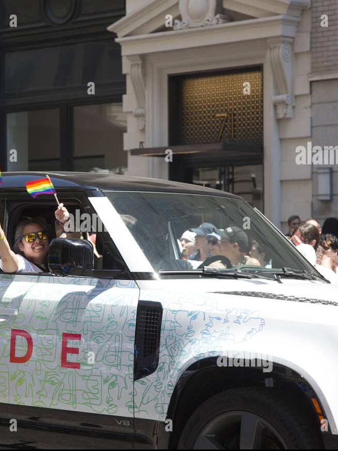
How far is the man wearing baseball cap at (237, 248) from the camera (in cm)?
542.6
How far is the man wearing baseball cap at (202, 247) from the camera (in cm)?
540.6
